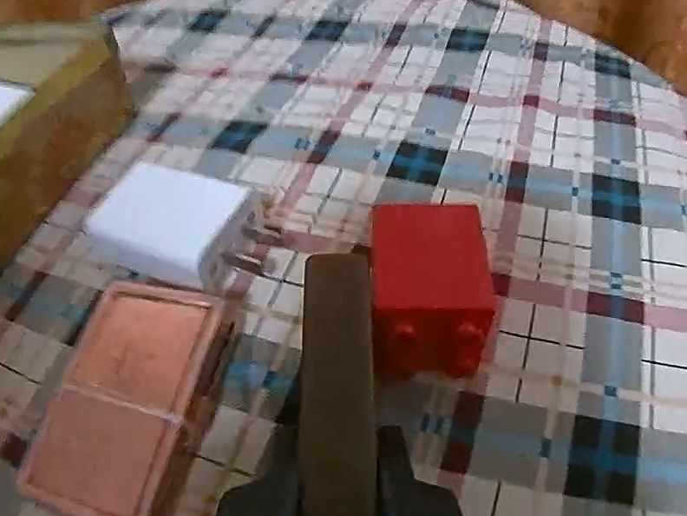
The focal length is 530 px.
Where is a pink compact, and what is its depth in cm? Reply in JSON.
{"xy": [127, 402], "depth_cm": 13.6}
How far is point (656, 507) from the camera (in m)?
0.117
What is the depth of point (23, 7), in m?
0.506
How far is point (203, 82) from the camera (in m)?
0.264
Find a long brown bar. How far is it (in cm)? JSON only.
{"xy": [337, 402], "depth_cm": 11.0}
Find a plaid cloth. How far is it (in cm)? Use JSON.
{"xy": [674, 402], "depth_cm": 13.4}
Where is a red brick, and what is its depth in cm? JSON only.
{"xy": [431, 298], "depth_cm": 13.2}
